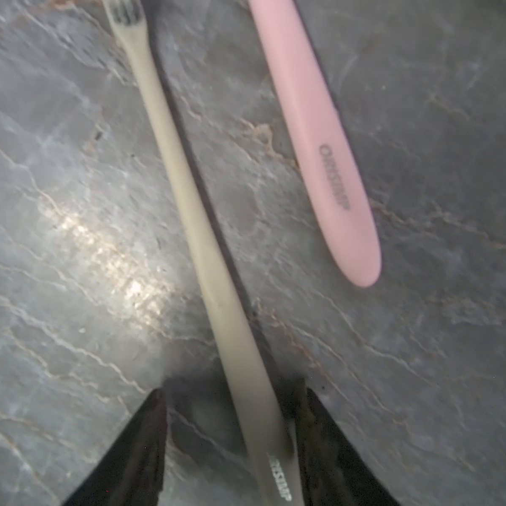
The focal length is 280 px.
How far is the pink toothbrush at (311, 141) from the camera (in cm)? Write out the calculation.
True size ≈ 1.4 cm
Endpoints: (294, 148), (343, 131)
Apparent size = √((343 - 294)² + (148 - 131)²) = 52 px
Depth = focal length × true size / apparent size = 280 × 1.4 / 52 = 7.5 cm
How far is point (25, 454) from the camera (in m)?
0.101
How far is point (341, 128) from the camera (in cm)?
8.1
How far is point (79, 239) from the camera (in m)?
0.092
